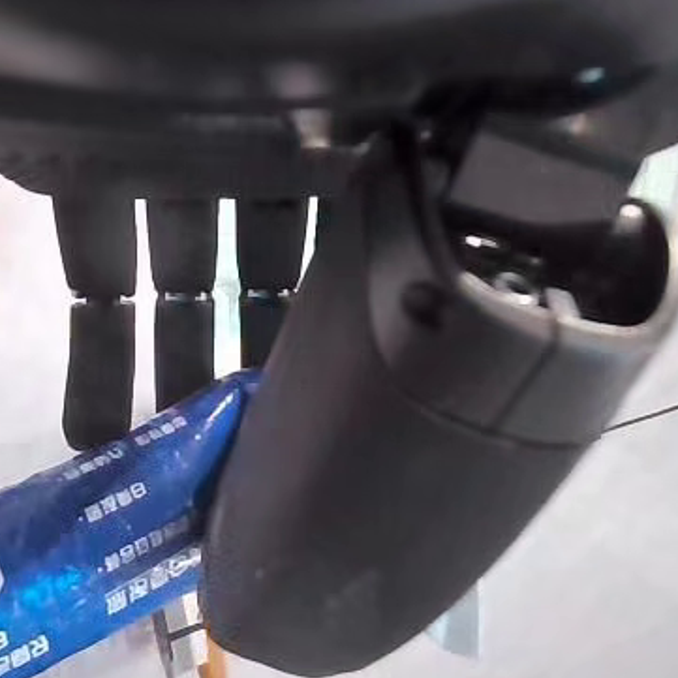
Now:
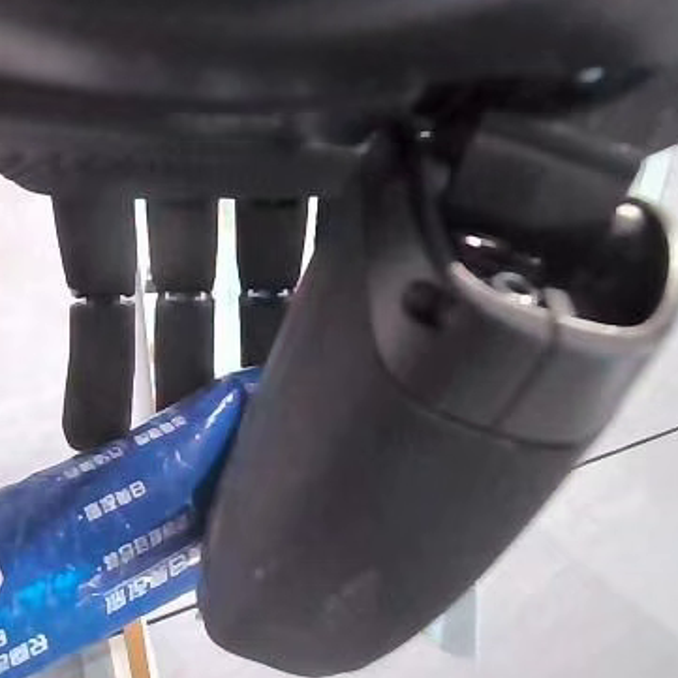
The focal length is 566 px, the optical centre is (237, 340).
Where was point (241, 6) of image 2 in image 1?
on the gripper
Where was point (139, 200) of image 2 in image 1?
on the gripper
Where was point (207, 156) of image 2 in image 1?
on the gripper
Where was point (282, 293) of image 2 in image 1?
on the gripper
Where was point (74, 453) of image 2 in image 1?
on the gripper
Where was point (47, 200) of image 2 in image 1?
on the gripper
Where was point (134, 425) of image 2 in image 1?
on the gripper
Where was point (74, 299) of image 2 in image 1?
on the gripper
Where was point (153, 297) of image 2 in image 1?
on the gripper
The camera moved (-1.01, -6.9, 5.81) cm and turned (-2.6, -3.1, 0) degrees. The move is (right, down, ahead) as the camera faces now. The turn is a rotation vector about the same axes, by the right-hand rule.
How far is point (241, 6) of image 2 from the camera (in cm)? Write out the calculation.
Same point in image 1: it moves with the camera, so can't triangulate
Depth by eye: about 4.2 cm
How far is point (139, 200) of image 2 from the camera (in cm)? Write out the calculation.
Same point in image 1: it moves with the camera, so can't triangulate
Depth by eye: about 6.0 cm
